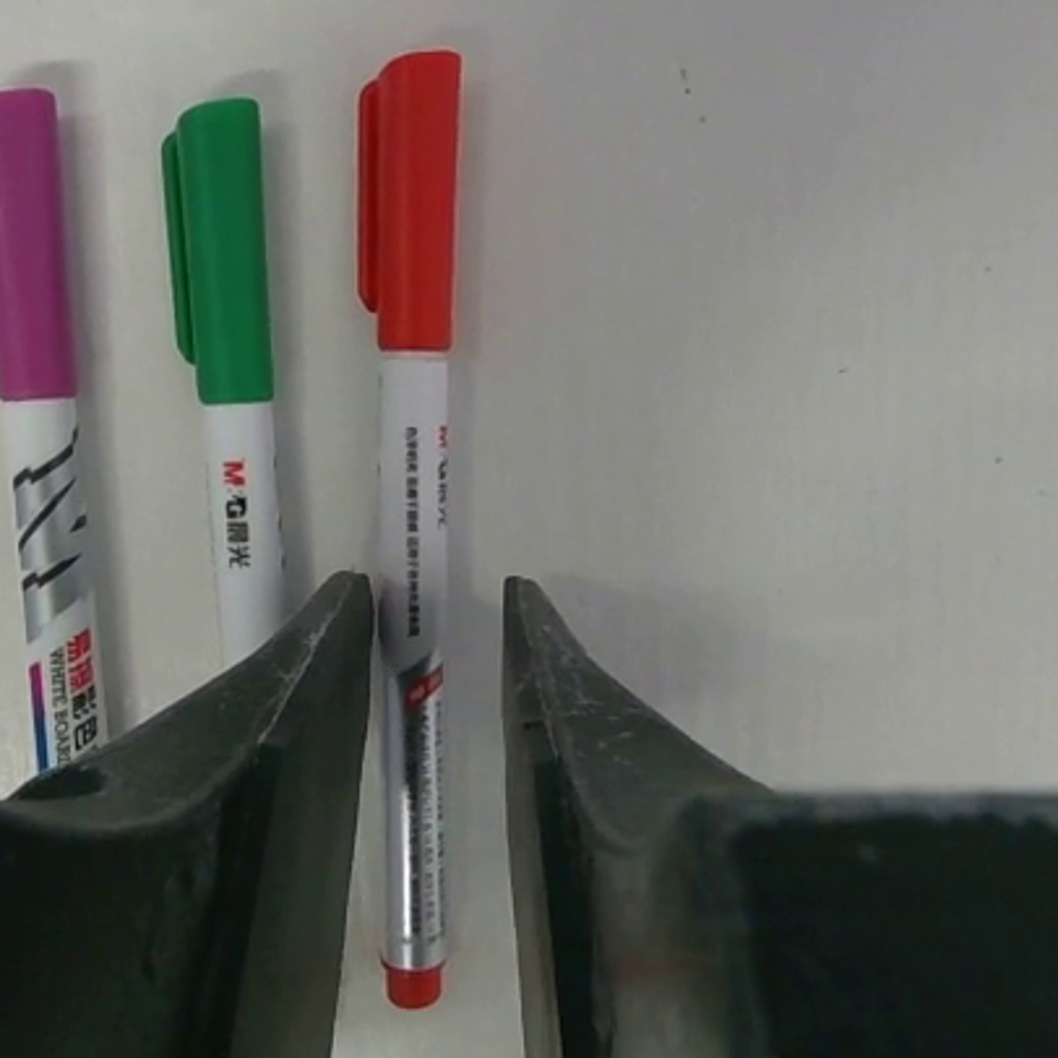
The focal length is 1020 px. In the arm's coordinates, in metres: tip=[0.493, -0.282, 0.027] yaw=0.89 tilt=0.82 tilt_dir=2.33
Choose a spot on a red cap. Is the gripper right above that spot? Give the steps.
Red cap: pixel (410, 105)
Going straight down, the gripper lands at: (479, 593)
Offset right in the image ≈ -0.011 m
Offset up in the image ≈ 0.071 m
Image right, in the arm's axes = (cos(yaw), sin(yaw)) = (cos(0.89), sin(0.89)) = (0.629, 0.777)
Image up, in the arm's axes = (-sin(yaw), cos(yaw)) = (-0.777, 0.629)
Move = offset right × image right + offset up × image up = -0.011 × (0.629, 0.777) + 0.071 × (-0.777, 0.629) = (-0.062, 0.036) m
Goal = tip + move = (0.493, -0.282) + (-0.062, 0.036) = (0.431, -0.246) m
Length of the move = √((-0.062)² + 0.036²) = 0.072 m
Lined up (within 0.02 m)? 0.072 ≥ 0.02, so no
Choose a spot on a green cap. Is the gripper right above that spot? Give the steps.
Green cap: pixel (212, 155)
Going straight down, the gripper lands at: (479, 593)
Offset right in the image ≈ -0.038 m
Offset up in the image ≈ 0.063 m
Image right, in the arm's axes = (cos(yaw), sin(yaw)) = (cos(0.89), sin(0.89)) = (0.629, 0.777)
Image up, in the arm's axes = (-sin(yaw), cos(yaw)) = (-0.777, 0.629)
Move = offset right × image right + offset up × image up = -0.038 × (0.629, 0.777) + 0.063 × (-0.777, 0.629) = (-0.073, 0.010) m
Goal = tip + move = (0.493, -0.282) + (-0.073, 0.010) = (0.420, -0.272) m
Length of the move = √((-0.073)² + 0.010²) = 0.074 m
Lined up (within 0.02 m)? 0.074 ≥ 0.02, so no
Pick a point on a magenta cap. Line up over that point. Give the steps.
Magenta cap: pixel (9, 136)
Going straight down, the gripper lands at: (479, 593)
Offset right in the image ≈ -0.066 m
Offset up in the image ≈ 0.065 m
Image right, in the arm's axes = (cos(yaw), sin(yaw)) = (cos(0.89), sin(0.89)) = (0.629, 0.777)
Image up, in the arm's axes = (-sin(yaw), cos(yaw)) = (-0.777, 0.629)
Move = offset right × image right + offset up × image up = -0.066 × (0.629, 0.777) + 0.065 × (-0.777, 0.629) = (-0.092, -0.010) m
Goal = tip + move = (0.493, -0.282) + (-0.092, -0.010) = (0.401, -0.292) m
Length of the move = √((-0.092)² + (-0.010)²) = 0.093 m
Lined up before the move (within 0.02 m)? 0.093 ≥ 0.02, so no
